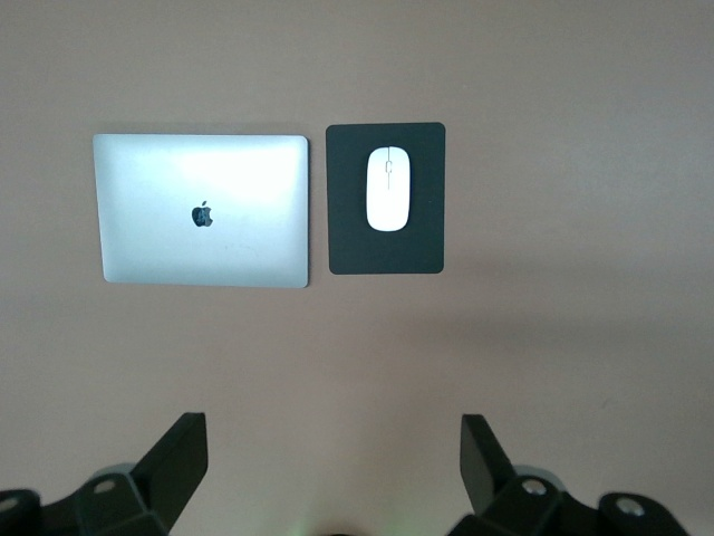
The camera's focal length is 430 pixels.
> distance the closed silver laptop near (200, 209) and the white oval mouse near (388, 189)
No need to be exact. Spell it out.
eleven inches
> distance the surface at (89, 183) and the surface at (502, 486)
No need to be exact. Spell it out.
twenty-seven inches
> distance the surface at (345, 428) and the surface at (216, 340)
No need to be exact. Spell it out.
nine inches
